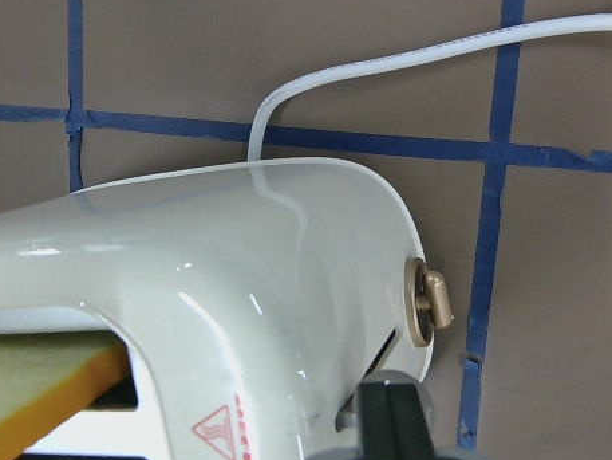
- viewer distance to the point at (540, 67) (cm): 27.6
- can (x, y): can not found
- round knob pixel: (425, 302)
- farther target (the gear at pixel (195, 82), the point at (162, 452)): gear not visible
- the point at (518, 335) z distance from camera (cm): 30.7
